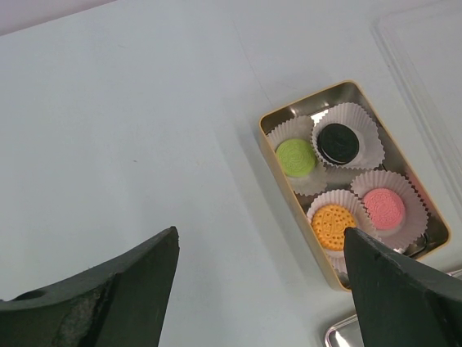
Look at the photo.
Which edge of the white paper cup located at x=371, y=132, left or right as the camera sees it, should a person grab to hold it at the end nearest the gripper? left
To put the white paper cup located at x=371, y=132 dead centre, is aiming the camera a bit more to the left the correct fix? no
